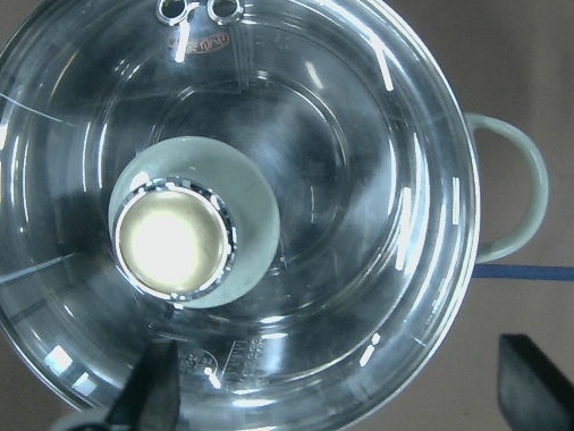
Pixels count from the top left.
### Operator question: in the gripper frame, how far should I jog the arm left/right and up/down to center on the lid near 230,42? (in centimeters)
It's 4.9 centimeters to the left and 10.8 centimeters up in the gripper's frame.

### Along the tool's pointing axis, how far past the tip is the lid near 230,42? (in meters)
Around 0.157 meters forward.

